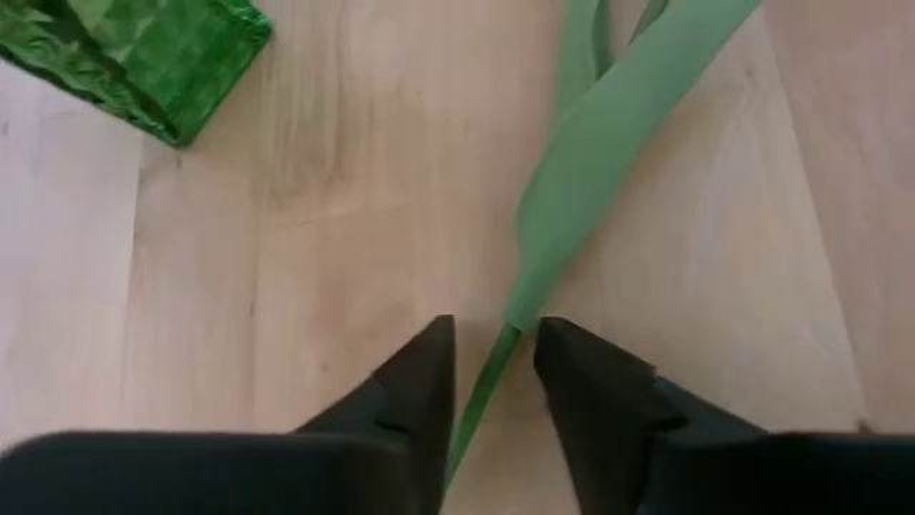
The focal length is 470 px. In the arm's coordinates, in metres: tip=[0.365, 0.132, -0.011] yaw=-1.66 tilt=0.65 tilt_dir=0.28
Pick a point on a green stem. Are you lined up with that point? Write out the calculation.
Green stem: pixel (479, 394)
Going straight down, the gripper lands at: (504, 342)
Error right in the image ≈ -0.005 m
Error up in the image ≈ -0.011 m
Image right, in the arm's axes = (cos(yaw), sin(yaw)) = (cos(-1.66), sin(-1.66)) = (-0.089, -0.996)
Image up, in the arm's axes = (-sin(yaw), cos(yaw)) = (0.996, -0.089)
Move = error right · image right + error up · image up = -0.005 · (-0.089, -0.996) + (-0.011) · (0.996, -0.089) = (-0.011, 0.006) m
Target = tip + move = (0.365, 0.132) + (-0.011, 0.006) = (0.354, 0.138) m
Length of the move = √((-0.011)² + 0.006²) = 0.013 m
Lined up (within 0.02 m)? 0.013 < 0.02, so yes
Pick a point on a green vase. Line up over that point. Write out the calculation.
Green vase: pixel (136, 57)
Going straight down, the gripper lands at: (504, 342)
Error right in the image ≈ -0.096 m
Error up in the image ≈ 0.078 m
Image right, in the arm's axes = (cos(yaw), sin(yaw)) = (cos(-1.66), sin(-1.66)) = (-0.089, -0.996)
Image up, in the arm's axes = (-sin(yaw), cos(yaw)) = (0.996, -0.089)
Move = error right · image right + error up · image up = -0.096 · (-0.089, -0.996) + 0.078 · (0.996, -0.089) = (0.086, 0.089) m
Target = tip + move = (0.365, 0.132) + (0.086, 0.089) = (0.451, 0.221) m
Length of the move = √(0.086² + 0.089²) = 0.124 m
Lined up before the move (within 0.02 m)? 0.124 ≥ 0.02, so no
